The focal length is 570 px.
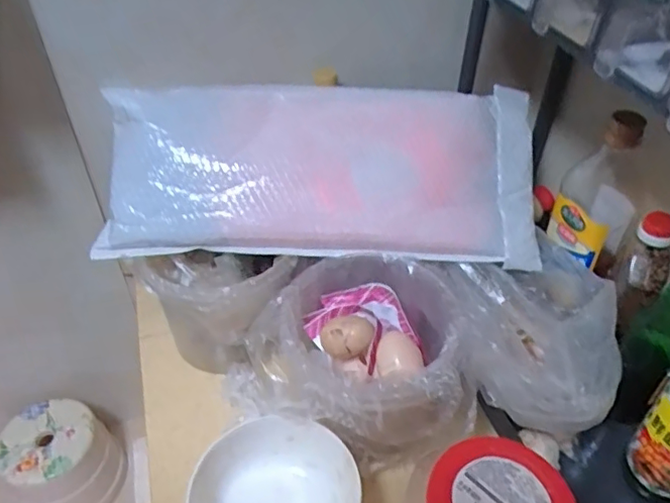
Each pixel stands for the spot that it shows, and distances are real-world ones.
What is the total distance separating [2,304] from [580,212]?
1048mm

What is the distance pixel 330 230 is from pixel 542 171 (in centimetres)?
37.7

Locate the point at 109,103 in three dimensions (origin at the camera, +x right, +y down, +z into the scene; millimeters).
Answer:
(-243, -159, 613)

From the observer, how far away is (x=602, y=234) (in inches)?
23.95

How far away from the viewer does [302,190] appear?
21.78 inches

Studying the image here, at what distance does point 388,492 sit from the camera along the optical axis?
0.565m

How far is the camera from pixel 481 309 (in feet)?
1.890

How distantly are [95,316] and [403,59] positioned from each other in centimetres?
79.8

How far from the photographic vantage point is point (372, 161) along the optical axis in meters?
0.596

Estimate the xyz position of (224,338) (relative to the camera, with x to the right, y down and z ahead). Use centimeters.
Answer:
(-11.6, 9.2, 59.7)

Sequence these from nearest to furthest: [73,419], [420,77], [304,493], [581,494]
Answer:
[304,493]
[581,494]
[420,77]
[73,419]

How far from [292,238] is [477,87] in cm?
31.3

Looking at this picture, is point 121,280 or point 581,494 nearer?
point 581,494

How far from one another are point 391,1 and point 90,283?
31.21 inches

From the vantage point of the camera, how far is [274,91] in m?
0.629

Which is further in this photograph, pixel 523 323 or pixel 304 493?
pixel 523 323

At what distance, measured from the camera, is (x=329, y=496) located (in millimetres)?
542

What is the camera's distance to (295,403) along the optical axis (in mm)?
487

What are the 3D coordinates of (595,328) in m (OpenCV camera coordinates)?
(0.232, 0.069, 0.507)

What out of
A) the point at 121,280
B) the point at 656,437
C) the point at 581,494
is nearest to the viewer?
the point at 656,437

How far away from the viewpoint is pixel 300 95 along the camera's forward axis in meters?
0.619

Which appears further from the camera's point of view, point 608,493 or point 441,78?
point 441,78

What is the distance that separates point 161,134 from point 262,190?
118 mm
